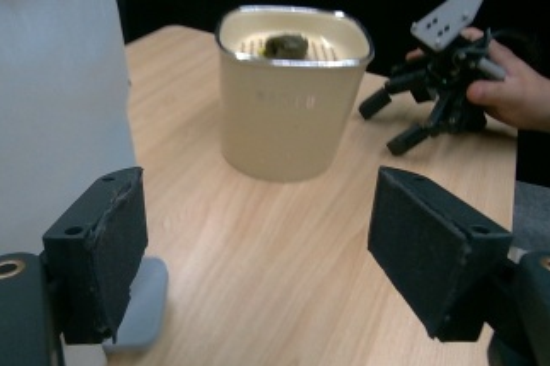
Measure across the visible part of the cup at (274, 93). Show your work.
True size ~ 12.5 cm
Opposite edges: (220, 93), (356, 93)
Size in the image = 356 - 220 = 136 px
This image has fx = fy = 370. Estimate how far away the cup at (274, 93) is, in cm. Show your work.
Depth = focal length * true size / size in the image = 370 * 12.5 / 136 = 34.0 cm
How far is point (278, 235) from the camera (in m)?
0.34
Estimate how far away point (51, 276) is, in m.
0.07
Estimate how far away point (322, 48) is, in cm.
38.5
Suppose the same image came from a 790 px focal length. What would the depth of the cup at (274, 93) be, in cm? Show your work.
Depth = focal length * true size / size in the image = 790 * 12.5 / 136 = 72.6 cm
